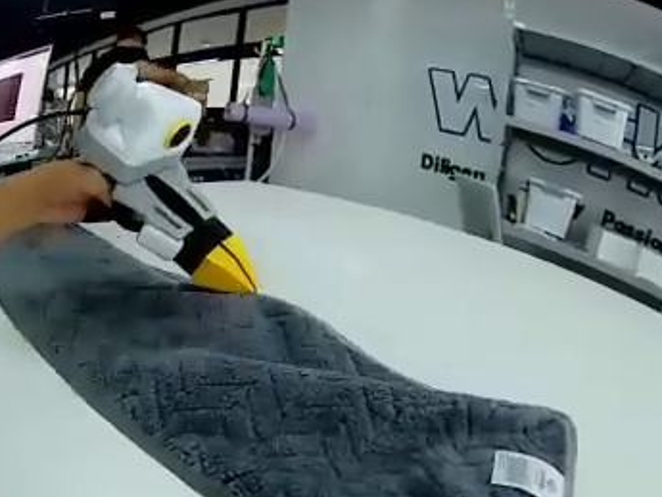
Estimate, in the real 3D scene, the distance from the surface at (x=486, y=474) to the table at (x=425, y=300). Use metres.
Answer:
0.307 metres
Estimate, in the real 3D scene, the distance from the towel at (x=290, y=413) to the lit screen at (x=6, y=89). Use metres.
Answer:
0.980 metres
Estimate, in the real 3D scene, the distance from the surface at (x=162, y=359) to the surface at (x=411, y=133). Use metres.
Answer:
2.718 metres
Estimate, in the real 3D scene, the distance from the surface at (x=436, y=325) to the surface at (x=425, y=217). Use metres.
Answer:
2.430 metres
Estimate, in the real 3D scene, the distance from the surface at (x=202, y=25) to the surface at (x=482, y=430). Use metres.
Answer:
4.906 metres
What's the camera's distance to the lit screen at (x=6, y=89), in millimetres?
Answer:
668 millimetres
